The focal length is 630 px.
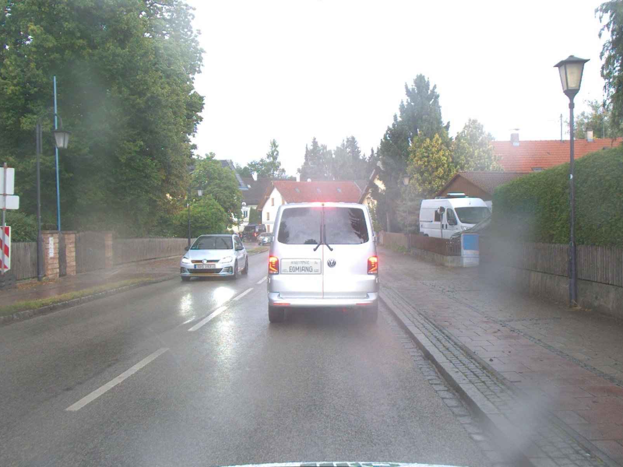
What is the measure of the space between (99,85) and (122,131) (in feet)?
6.94

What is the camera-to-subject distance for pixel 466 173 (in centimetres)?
3302

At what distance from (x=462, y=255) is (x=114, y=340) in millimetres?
17546

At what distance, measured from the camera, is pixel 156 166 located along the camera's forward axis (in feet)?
97.3

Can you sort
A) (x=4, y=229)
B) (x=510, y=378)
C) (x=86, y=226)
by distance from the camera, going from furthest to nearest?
(x=86, y=226)
(x=4, y=229)
(x=510, y=378)

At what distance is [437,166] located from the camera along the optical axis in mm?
38123

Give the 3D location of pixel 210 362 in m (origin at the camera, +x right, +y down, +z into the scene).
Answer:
(-1.21, 1.47, 7.51)

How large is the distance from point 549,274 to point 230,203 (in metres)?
51.9

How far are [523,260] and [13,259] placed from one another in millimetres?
13034

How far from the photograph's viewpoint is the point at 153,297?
1503 centimetres

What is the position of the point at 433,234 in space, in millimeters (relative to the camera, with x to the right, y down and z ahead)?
(6117, 71, 31493)

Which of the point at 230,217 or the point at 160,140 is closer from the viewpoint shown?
the point at 160,140

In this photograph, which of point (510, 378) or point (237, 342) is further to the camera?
point (237, 342)

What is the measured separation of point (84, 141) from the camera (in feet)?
74.2

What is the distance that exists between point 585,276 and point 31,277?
1460cm

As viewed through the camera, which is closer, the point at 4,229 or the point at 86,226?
the point at 4,229

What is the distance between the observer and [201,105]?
117ft

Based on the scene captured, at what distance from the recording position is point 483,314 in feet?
34.2

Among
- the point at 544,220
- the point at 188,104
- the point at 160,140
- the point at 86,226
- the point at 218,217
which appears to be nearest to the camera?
the point at 544,220

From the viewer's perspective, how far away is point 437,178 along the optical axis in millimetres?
37378

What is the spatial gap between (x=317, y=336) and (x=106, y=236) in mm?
17267

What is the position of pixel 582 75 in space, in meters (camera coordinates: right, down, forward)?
(4.62, -2.58, 10.67)

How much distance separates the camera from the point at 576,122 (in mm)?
10855
